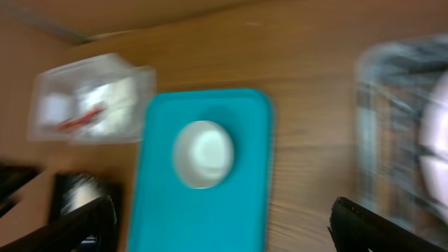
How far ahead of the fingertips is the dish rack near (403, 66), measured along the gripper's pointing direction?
20.7 cm
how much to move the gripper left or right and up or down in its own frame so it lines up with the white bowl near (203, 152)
left: 3.9 cm, down: 16.7 cm
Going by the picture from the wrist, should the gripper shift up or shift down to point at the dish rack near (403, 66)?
up
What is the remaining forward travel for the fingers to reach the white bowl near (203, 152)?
31.6 cm
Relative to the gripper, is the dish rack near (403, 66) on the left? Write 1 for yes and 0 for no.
0
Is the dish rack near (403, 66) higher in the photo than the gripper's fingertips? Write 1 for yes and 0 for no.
1
